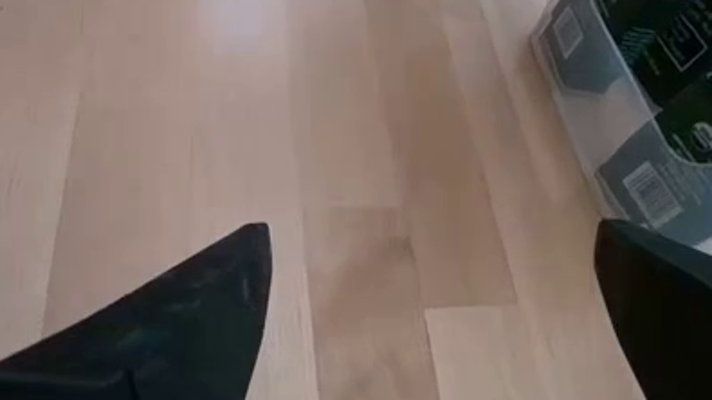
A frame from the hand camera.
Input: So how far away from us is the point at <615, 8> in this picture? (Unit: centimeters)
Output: About 30.2 centimeters from the camera.
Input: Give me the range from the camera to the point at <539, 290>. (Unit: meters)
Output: I'd say 0.270 meters.
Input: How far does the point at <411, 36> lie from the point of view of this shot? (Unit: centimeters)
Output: It's about 33.4 centimeters away.
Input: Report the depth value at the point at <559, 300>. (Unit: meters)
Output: About 0.270 meters.
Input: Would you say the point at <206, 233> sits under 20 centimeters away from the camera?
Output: Nope
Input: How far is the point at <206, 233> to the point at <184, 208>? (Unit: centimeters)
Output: approx 1.4 centimeters
